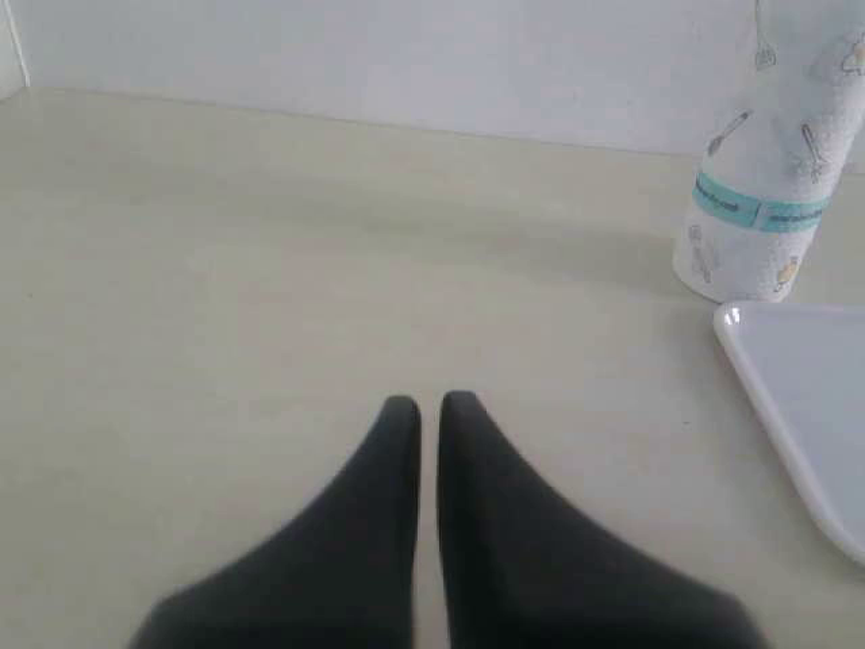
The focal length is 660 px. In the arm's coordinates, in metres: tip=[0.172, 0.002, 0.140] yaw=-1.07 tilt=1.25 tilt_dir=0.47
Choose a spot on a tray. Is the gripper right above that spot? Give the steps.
Tray: pixel (811, 391)
Spot straight below the gripper: below the image
Gap right in the image ≈ 0.221 m
Gap up in the image ≈ 0.178 m
Image right, in the arm's axes = (cos(yaw), sin(yaw)) = (cos(-1.07), sin(-1.07)) = (0.480, -0.877)
Image up, in the arm's axes = (-sin(yaw), cos(yaw)) = (0.877, 0.480)
Move = gap right × image right + gap up × image up = 0.221 × (0.480, -0.877) + 0.178 × (0.877, 0.480) = (0.262, -0.108) m
Target = tip + move = (0.172, 0.002) + (0.262, -0.108) = (0.434, -0.106) m
Distance to move = √(0.262² + (-0.108)²) = 0.283 m
Lined up (within 0.02 m)? 0.283 ≥ 0.02, so no
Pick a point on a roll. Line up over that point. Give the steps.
Roll: pixel (762, 176)
Spot straight below the gripper: below the image
Gap right in the image ≈ 0.204 m
Gap up in the image ≈ 0.282 m
Image right, in the arm's axes = (cos(yaw), sin(yaw)) = (cos(-1.07), sin(-1.07)) = (0.480, -0.877)
Image up, in the arm's axes = (-sin(yaw), cos(yaw)) = (0.877, 0.480)
Move = gap right × image right + gap up × image up = 0.204 × (0.480, -0.877) + 0.282 × (0.877, 0.480) = (0.345, -0.044) m
Target = tip + move = (0.172, 0.002) + (0.345, -0.044) = (0.517, -0.042) m
Distance to move = √(0.345² + (-0.044)²) = 0.348 m
Lined up to begin with (within 0.02 m)? 0.348 ≥ 0.02, so no
